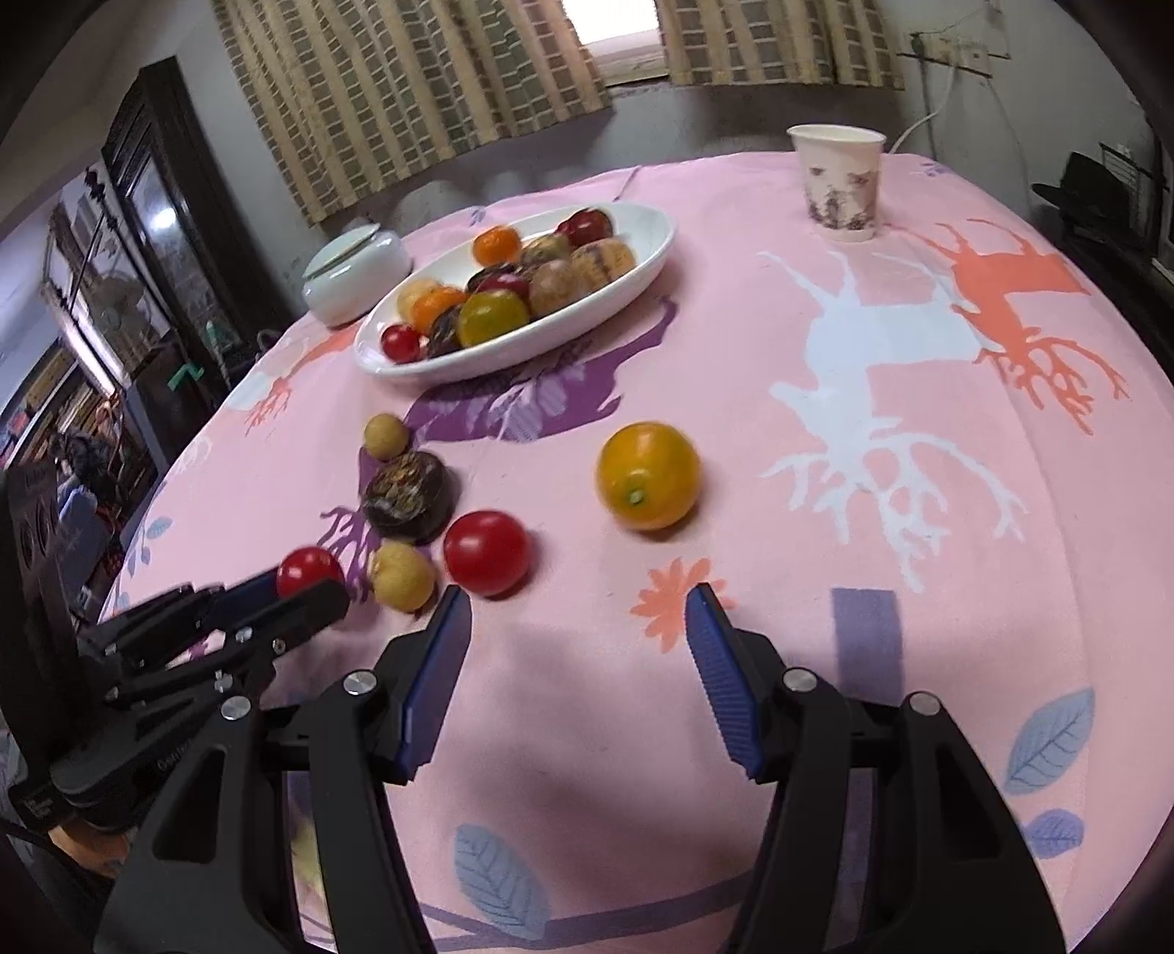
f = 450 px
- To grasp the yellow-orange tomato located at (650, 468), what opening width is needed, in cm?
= 3.6
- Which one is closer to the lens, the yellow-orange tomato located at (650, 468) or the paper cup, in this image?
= yellow-orange tomato
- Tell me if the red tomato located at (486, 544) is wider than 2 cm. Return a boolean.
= True
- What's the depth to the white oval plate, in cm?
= 31.1
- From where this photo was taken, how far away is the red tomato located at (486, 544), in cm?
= 15.4
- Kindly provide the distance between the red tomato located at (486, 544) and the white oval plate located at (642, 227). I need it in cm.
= 28.1
